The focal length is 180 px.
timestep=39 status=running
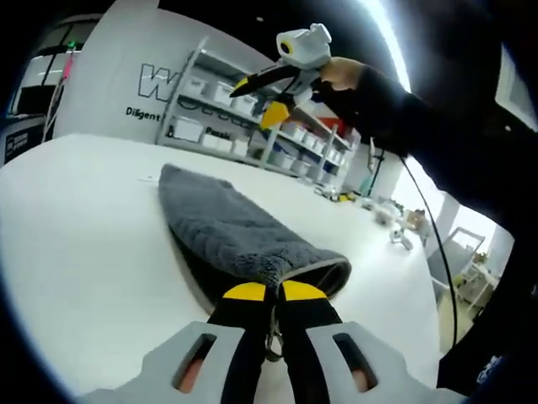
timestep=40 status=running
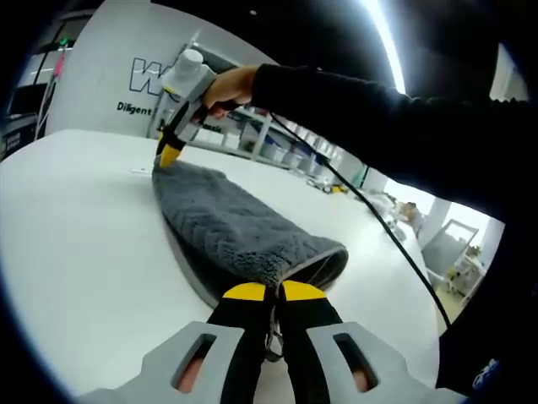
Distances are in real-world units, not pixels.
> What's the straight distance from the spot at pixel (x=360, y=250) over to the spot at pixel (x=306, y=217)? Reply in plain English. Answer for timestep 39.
Straight-line distance, the spot at pixel (x=360, y=250) to the spot at pixel (x=306, y=217): 7.5 inches.
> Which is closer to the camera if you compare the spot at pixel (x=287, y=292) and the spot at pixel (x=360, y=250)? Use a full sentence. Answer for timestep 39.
Weighing the spot at pixel (x=287, y=292) against the spot at pixel (x=360, y=250) for camera distance, the nearer is the spot at pixel (x=287, y=292).
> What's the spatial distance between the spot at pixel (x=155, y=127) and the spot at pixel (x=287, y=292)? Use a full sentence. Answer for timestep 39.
The spot at pixel (x=155, y=127) and the spot at pixel (x=287, y=292) are 102.8 inches apart.
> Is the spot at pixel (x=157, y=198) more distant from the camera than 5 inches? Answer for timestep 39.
yes
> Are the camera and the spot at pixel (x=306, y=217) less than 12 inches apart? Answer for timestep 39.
no
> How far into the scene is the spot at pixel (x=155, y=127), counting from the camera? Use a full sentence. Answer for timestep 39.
Seen from the camera, the spot at pixel (x=155, y=127) lies at a depth of 75.5 inches.
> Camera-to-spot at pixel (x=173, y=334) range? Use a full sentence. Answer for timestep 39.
The z-distance from the camera to the spot at pixel (x=173, y=334) is 3.4 inches.
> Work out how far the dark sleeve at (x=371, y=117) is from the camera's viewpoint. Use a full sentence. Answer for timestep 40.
The camera's distance to the dark sleeve at (x=371, y=117) comes out to 7.3 inches.
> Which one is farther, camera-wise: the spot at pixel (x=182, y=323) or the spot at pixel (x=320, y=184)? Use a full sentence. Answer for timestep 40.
Measured from the camera, the farther of the spot at pixel (x=182, y=323) and the spot at pixel (x=320, y=184) is the spot at pixel (x=320, y=184).
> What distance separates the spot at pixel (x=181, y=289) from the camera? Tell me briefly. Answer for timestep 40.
The spot at pixel (x=181, y=289) sits 4.9 inches from the camera.
